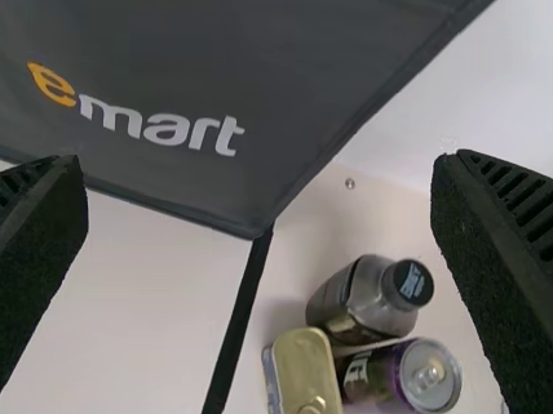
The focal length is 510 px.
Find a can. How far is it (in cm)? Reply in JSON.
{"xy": [299, 365], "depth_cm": 45.8}
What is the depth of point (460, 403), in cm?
54.4
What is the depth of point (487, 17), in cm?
40.4
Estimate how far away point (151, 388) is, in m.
0.45
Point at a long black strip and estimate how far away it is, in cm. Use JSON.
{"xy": [235, 333], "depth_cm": 49.8}
